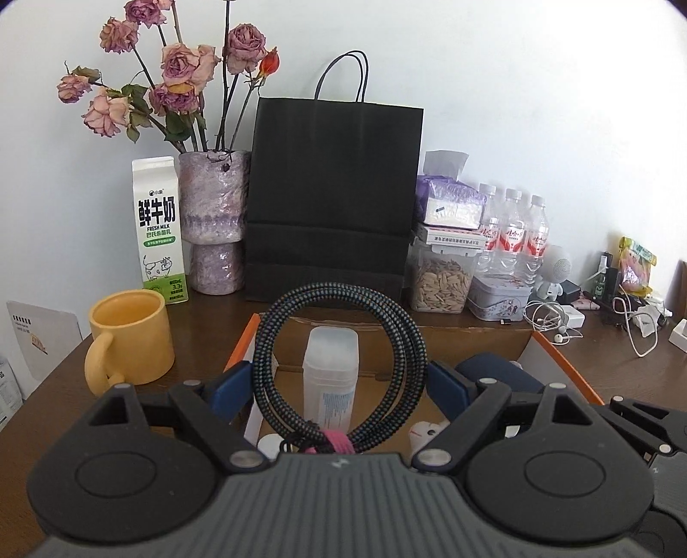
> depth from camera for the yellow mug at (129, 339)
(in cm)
27.0
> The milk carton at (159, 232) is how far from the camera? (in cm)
42.6
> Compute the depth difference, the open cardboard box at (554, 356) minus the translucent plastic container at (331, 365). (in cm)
4.7
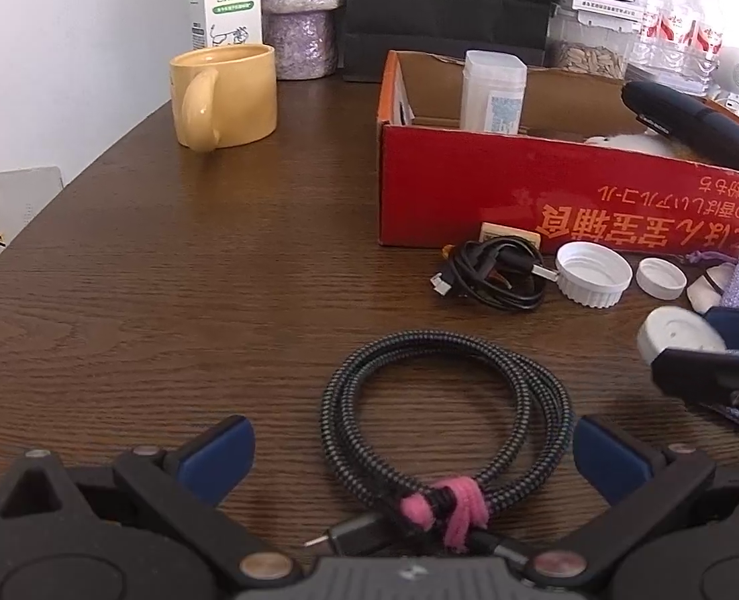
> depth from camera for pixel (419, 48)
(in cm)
57.4
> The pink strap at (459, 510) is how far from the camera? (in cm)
13.0
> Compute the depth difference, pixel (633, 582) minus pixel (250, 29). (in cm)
-47.8
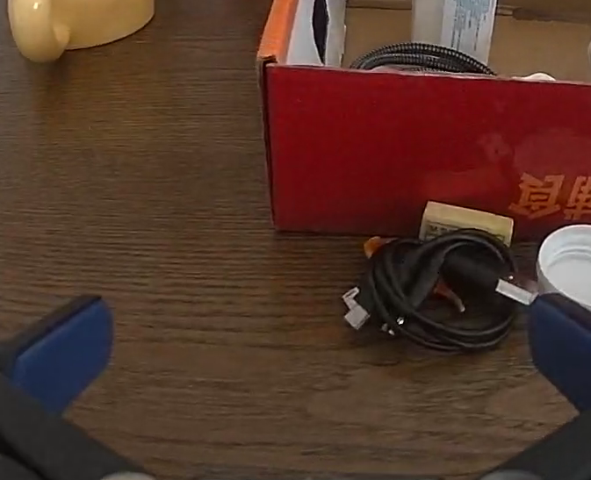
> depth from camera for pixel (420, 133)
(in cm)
21.0
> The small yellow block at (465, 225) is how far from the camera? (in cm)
21.7
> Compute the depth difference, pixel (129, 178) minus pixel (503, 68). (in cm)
-6.7
